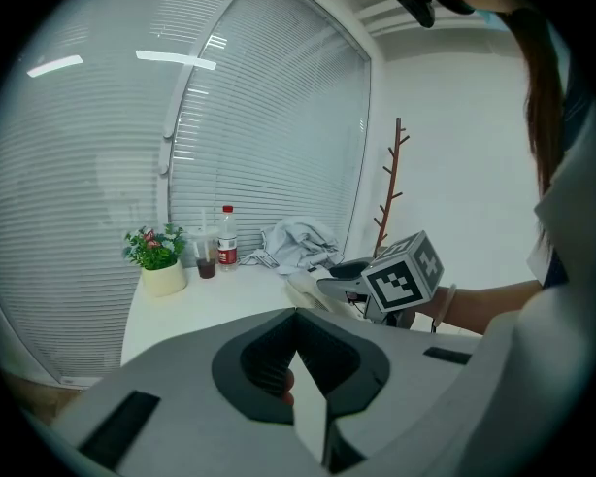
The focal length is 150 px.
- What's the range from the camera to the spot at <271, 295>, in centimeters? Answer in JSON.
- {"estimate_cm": 40.2}
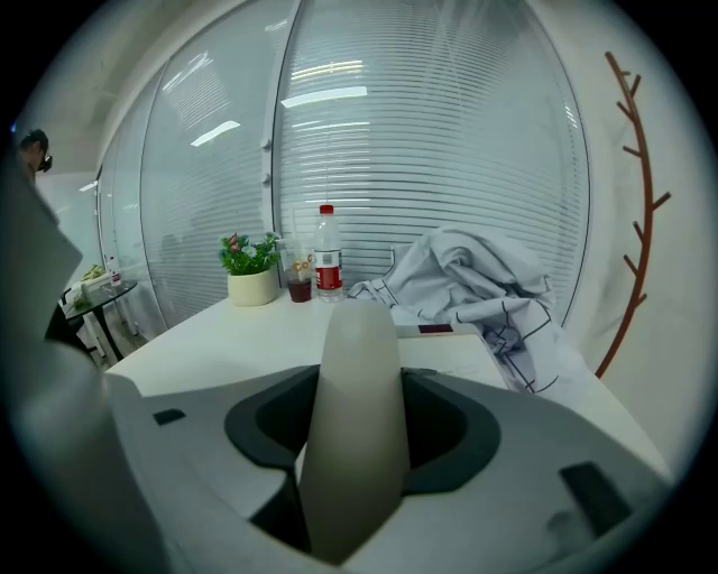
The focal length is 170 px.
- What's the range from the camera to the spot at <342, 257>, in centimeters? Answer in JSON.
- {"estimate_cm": 46.1}
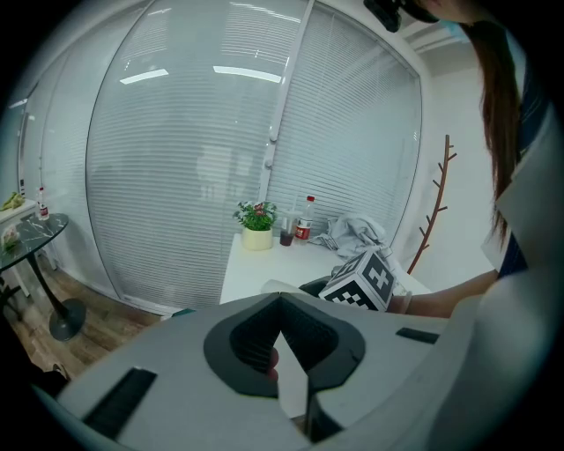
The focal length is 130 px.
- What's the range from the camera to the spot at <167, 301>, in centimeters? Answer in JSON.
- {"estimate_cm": 66.3}
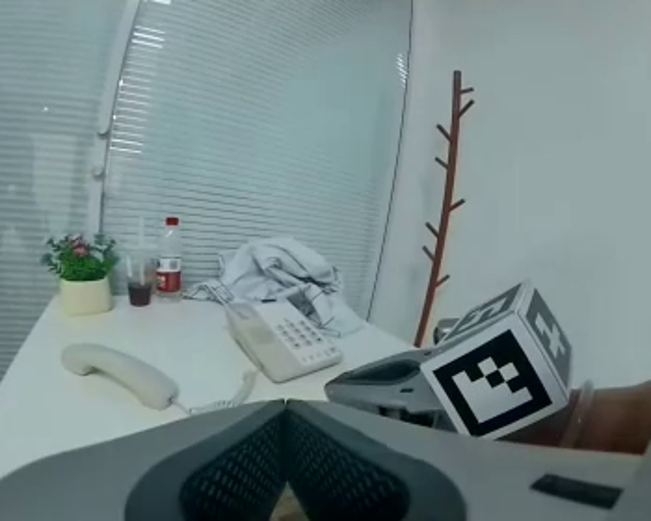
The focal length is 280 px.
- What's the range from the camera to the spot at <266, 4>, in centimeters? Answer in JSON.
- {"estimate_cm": 71.1}
